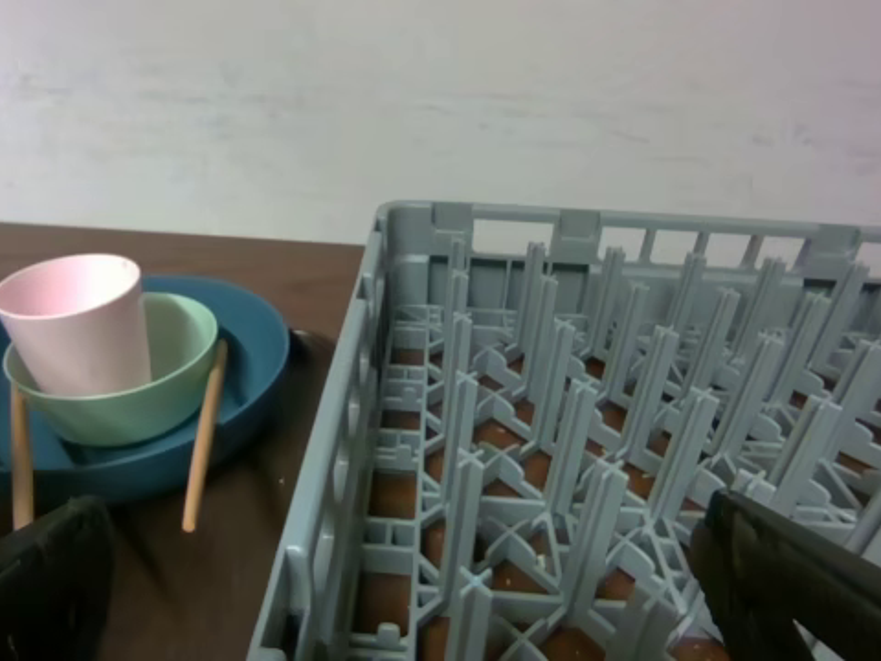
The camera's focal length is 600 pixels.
1. Robot, how far forward along the approach axis is the pink cup at (x=66, y=340) from your fingertips?
1: 20.1 centimetres
2: 8.9 centimetres
3: 13.4 centimetres
1
2. You're trying to reach the pink cup at (x=66, y=340). Move left or right?
1: right
2: left
2
